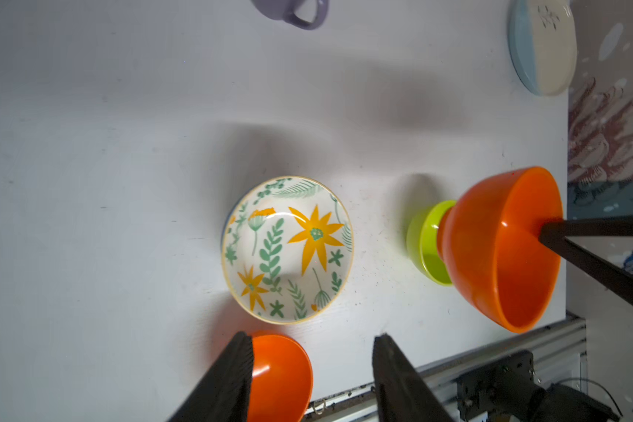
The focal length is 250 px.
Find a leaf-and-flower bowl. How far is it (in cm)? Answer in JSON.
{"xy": [287, 248], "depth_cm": 26.3}
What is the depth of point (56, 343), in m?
0.231
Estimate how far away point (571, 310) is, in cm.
60.1
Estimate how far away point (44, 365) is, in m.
0.228
